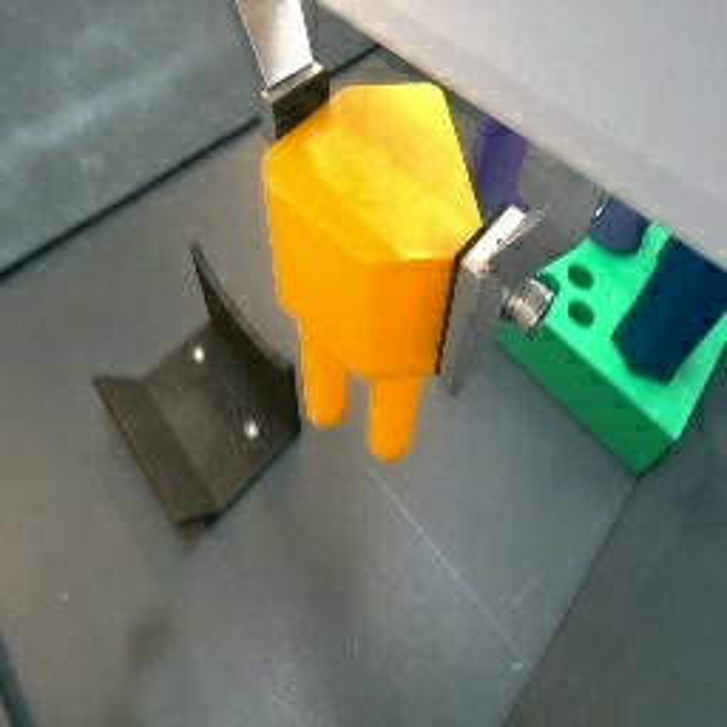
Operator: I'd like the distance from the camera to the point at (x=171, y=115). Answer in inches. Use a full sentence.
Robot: The point at (x=171, y=115) has a depth from the camera of 19.4 in.
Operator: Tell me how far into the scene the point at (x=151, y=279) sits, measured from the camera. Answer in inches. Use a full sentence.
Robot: The camera sees the point at (x=151, y=279) at a depth of 16.9 in.
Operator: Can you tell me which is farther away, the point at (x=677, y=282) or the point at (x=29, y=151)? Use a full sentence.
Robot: Between the point at (x=677, y=282) and the point at (x=29, y=151), the object deeper in the scene is the point at (x=29, y=151).
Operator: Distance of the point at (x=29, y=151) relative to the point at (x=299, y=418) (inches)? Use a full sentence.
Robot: In the real scene, the point at (x=299, y=418) and the point at (x=29, y=151) are separated by 13.6 in, point to point.
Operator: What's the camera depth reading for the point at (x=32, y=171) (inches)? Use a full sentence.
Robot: The scene depth at the point at (x=32, y=171) is 17.1 in.
